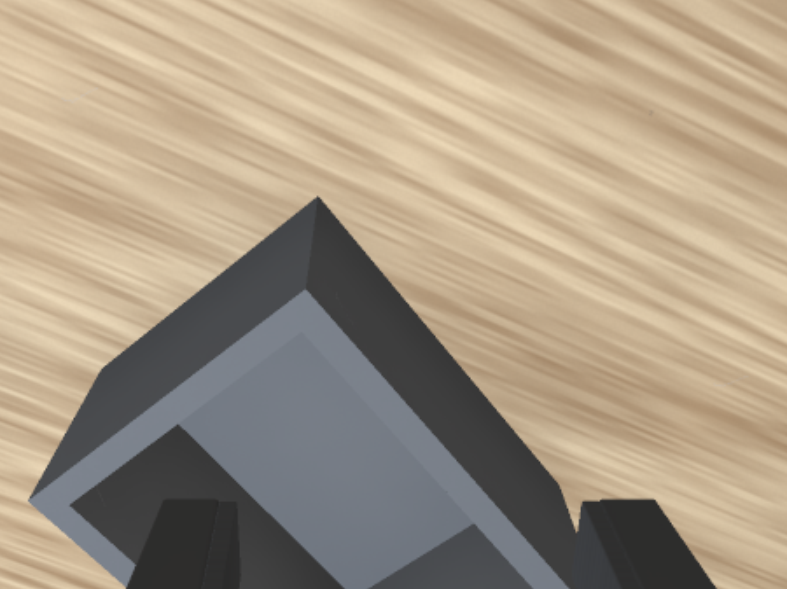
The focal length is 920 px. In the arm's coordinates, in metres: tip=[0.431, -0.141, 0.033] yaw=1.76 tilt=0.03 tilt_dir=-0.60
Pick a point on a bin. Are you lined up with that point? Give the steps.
Bin: pixel (333, 498)
Spot straight below the gripper: (383, 241)
Gap right in the picture ≈ -0.013 m
Gap up in the picture ≈ -0.076 m
Picture right, in the arm's axes = (cos(yaw), sin(yaw)) = (cos(1.76), sin(1.76)) = (-0.188, 0.982)
Picture up, in the arm's axes = (-sin(yaw), cos(yaw)) = (-0.982, -0.188)
Move = gap right · picture right + gap up · picture up = -0.013 · (-0.188, 0.982) + (-0.076) · (-0.982, -0.188) = (0.077, 0.002) m
New position = tip + move = (0.431, -0.141) + (0.077, 0.002) = (0.508, -0.139) m
Distance to move = √(0.077² + 0.002²) = 0.077 m
Lined up (within 0.02 m)? 0.077 ≥ 0.02, so no
